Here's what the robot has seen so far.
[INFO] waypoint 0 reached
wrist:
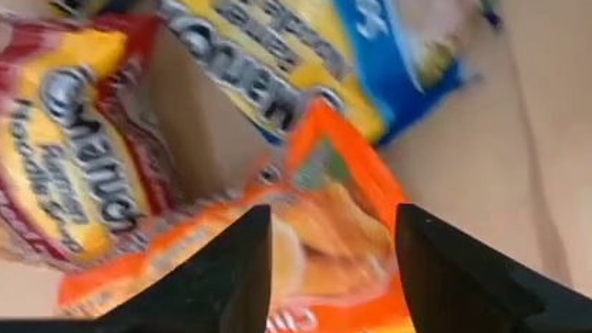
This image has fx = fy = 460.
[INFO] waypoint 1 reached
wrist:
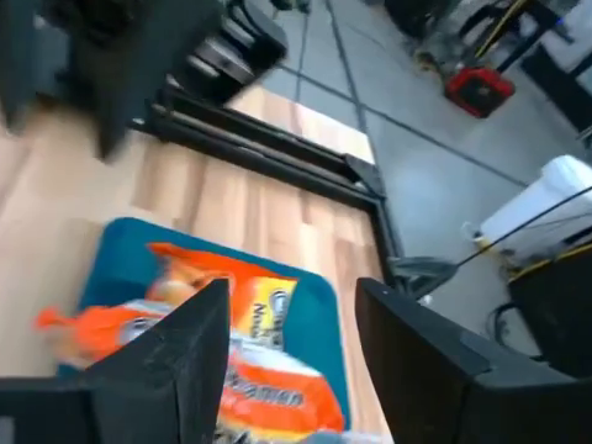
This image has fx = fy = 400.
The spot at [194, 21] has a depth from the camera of 15.8cm.
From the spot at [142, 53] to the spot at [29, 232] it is 22.3cm.
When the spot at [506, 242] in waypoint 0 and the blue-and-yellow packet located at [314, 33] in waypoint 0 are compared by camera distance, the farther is the spot at [506, 242] in waypoint 0.
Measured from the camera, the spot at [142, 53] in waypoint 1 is 14.2cm away.
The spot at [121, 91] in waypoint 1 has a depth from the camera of 13.5cm.
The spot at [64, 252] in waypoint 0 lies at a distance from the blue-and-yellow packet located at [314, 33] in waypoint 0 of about 11.9cm.
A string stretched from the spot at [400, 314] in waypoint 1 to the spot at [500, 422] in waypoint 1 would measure 3.0cm.
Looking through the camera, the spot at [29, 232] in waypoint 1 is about 29.2cm away.
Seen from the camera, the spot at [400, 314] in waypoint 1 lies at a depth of 8.2cm.
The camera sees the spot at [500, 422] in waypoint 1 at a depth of 5.4cm.
